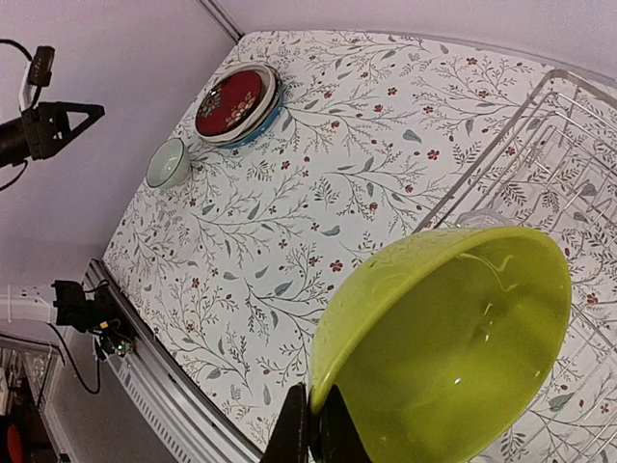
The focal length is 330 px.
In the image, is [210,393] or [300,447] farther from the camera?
[210,393]

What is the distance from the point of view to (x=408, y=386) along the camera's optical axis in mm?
140

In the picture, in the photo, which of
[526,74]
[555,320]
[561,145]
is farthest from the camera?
[526,74]

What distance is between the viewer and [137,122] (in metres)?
0.706

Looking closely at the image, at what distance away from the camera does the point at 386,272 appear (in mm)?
87

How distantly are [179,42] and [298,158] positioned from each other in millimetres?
515

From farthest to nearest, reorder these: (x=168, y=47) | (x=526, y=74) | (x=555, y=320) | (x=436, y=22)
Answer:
(x=168, y=47)
(x=436, y=22)
(x=526, y=74)
(x=555, y=320)

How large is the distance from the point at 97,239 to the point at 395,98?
2.475 feet

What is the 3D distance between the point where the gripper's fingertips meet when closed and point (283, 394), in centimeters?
35.2

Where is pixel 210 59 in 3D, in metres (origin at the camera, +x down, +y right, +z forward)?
(-0.470, -0.274, 0.796)

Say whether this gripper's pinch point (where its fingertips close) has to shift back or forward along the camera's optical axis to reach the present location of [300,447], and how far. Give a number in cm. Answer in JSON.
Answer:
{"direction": "back", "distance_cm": 3.3}

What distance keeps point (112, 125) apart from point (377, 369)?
78.5 cm

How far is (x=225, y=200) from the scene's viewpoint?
0.576m

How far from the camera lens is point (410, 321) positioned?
13.8 centimetres

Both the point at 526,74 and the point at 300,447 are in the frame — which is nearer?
the point at 300,447

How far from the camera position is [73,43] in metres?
0.507

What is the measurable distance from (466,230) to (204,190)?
58.9 centimetres

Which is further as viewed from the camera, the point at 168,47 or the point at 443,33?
the point at 168,47

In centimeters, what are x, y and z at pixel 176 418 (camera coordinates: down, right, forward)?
(32.0, -22.7, 46.6)

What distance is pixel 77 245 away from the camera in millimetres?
678

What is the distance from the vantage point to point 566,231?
11.91 inches

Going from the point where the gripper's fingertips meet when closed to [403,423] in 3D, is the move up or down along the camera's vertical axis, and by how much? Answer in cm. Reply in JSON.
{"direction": "down", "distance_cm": 4.0}

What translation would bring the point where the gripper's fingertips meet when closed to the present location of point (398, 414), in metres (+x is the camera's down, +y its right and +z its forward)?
(0.036, 0.041, 0.043)

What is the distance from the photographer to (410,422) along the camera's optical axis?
0.440 feet

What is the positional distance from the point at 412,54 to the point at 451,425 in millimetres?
547

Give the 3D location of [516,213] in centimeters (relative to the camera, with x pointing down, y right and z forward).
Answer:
(-1.9, 24.6, 34.0)

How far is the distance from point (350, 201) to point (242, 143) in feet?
0.832
